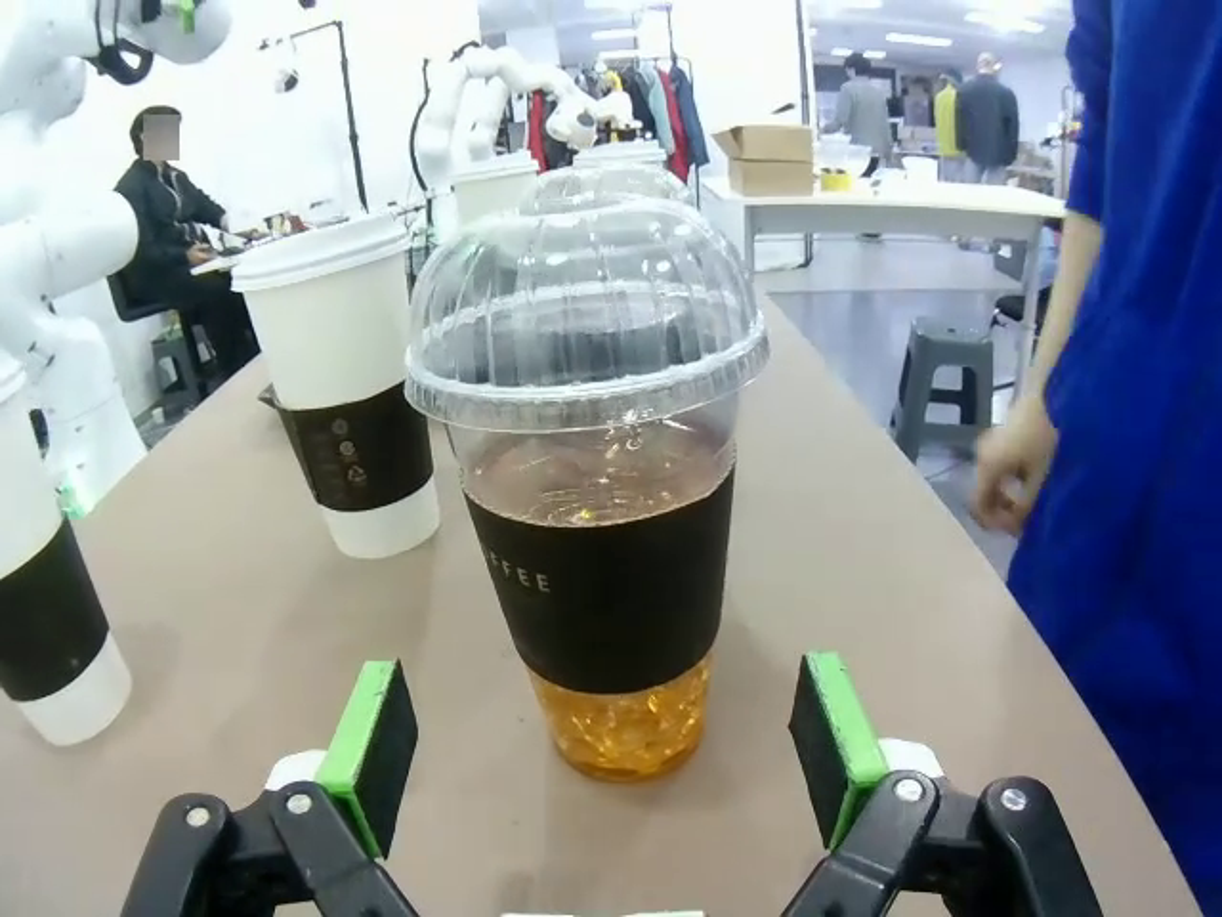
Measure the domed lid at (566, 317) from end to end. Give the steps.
Physical size ≈ 8.2 cm
Opposite edges: (409, 341), (751, 291)
Apparent size = √((751 - 409)² + (341 - 291)²) = 346 px
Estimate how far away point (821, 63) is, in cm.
457.7
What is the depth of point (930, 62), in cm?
459.7
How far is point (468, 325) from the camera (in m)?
0.146
